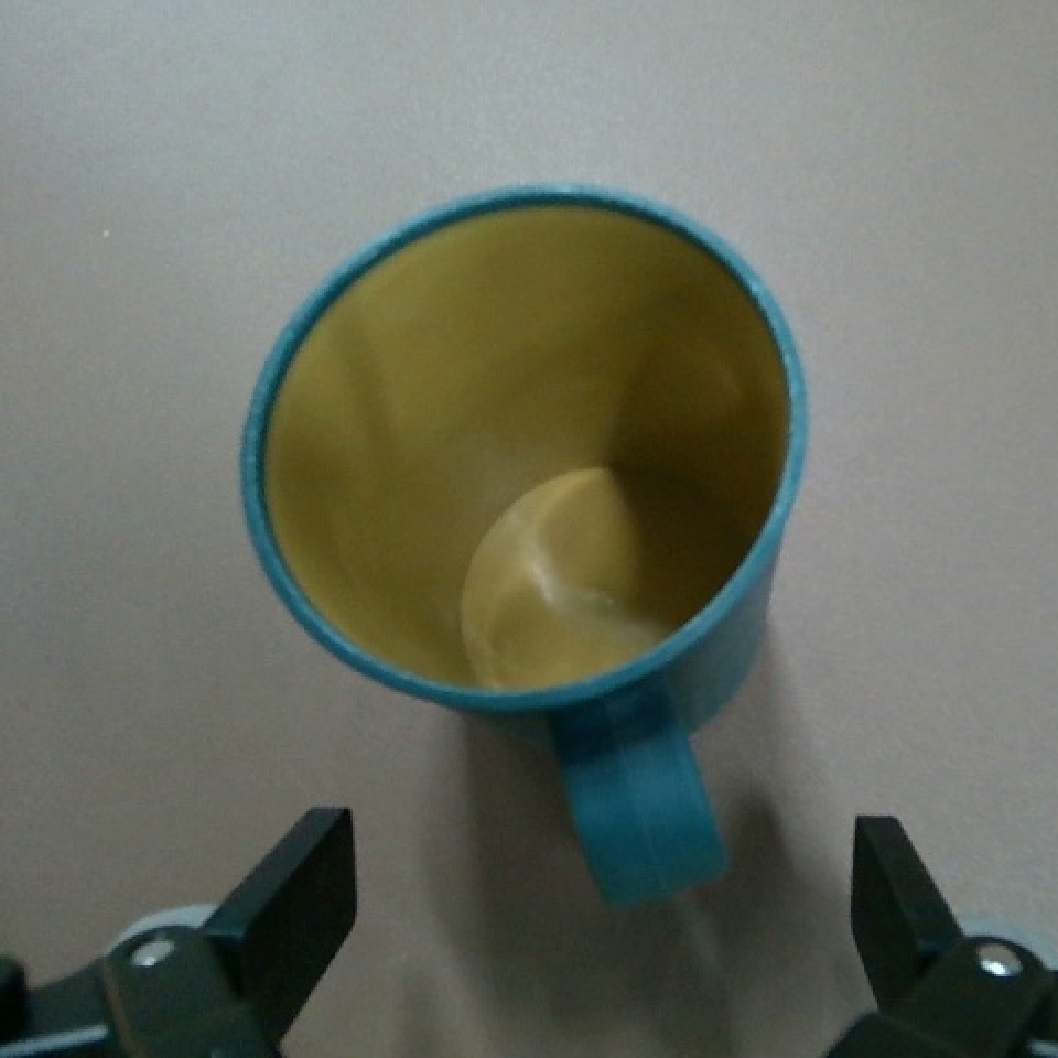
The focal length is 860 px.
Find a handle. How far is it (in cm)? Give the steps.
Pixel: (644, 821)
Edges: (574, 816), (700, 775)
Span in the image = √((700 − 574)² + (816 − 775)²) = 133 px
True span ≈ 1.7 cm
Distance = focal length × true span / span in the image = 860 × 1.7 / 133 = 11.0 cm
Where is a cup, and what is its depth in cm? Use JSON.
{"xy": [523, 446], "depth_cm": 20.0}
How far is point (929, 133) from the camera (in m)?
0.26
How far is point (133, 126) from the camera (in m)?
0.28
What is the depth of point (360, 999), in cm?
18.4
